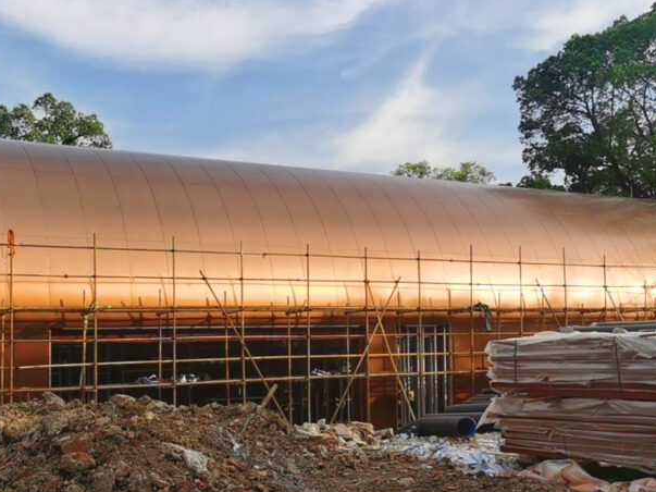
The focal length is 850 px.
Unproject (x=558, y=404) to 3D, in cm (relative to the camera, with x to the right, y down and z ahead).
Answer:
(269, 185, 1002)

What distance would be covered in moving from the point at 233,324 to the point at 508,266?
689cm

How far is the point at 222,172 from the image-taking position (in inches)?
682

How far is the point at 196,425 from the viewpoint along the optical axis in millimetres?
10376

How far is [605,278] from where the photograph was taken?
64.0ft

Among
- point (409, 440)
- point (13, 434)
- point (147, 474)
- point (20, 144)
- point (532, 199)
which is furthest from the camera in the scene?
point (532, 199)

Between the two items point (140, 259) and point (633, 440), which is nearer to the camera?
point (633, 440)

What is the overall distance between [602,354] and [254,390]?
24.9 ft

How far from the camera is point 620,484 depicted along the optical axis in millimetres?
8639

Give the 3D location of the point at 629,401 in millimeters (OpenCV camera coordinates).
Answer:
(3284, 1694, 9397)

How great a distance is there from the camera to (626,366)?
9438mm

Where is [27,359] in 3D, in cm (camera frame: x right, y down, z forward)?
(-475, 180, 1314)

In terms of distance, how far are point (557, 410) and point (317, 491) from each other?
9.86 feet

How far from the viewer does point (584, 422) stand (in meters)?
9.72

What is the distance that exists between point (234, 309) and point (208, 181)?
10.5 feet

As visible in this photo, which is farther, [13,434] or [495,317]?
[495,317]

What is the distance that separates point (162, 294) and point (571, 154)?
19413mm

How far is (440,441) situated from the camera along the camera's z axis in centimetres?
1309

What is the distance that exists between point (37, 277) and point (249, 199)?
4.79m

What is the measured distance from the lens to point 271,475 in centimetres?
948

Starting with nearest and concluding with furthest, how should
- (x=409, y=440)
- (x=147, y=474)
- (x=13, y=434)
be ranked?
(x=147, y=474)
(x=13, y=434)
(x=409, y=440)

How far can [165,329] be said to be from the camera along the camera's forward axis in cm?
1450

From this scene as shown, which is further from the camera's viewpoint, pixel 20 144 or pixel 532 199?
pixel 532 199
